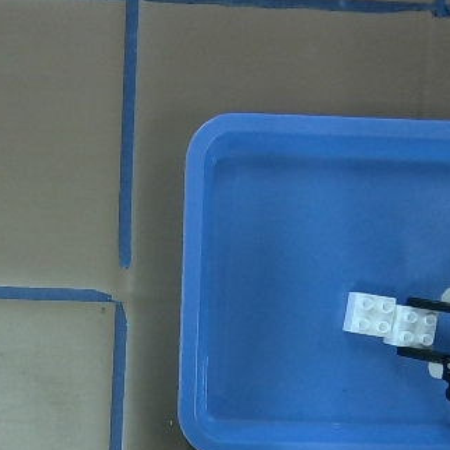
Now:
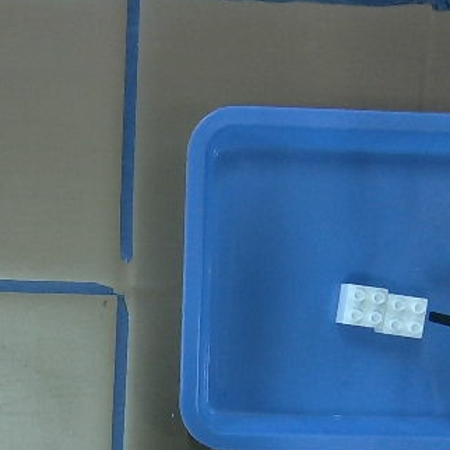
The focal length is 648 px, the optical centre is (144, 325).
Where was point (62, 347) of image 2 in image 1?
[60, 354]
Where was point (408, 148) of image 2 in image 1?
[408, 155]
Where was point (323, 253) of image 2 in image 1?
[322, 260]
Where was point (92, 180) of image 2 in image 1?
[91, 187]
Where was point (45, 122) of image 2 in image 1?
[43, 128]
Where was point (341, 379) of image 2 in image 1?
[341, 387]
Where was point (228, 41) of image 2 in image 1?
[227, 47]
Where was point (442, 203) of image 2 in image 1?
[442, 210]
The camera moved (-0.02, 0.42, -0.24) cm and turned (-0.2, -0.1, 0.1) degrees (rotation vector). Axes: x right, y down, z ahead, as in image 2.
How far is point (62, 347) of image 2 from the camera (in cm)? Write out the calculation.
Same point in image 1: (60, 354)
Lens distortion: small
Corrected for the turn = (60, 354) rotated by (0.2, 0.1, -0.1) degrees = (61, 352)
Disparity in y = 352 - 347 = 5 px, too small to triangulate
Estimated depth: about 53.5 cm
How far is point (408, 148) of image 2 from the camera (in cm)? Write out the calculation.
Same point in image 1: (408, 155)
Lens distortion: small
Corrected for the turn = (408, 155) rotated by (0.2, 0.1, -0.1) degrees = (409, 152)
Disparity in y = 152 - 148 = 4 px, too small to triangulate
Estimated depth: about 52.7 cm
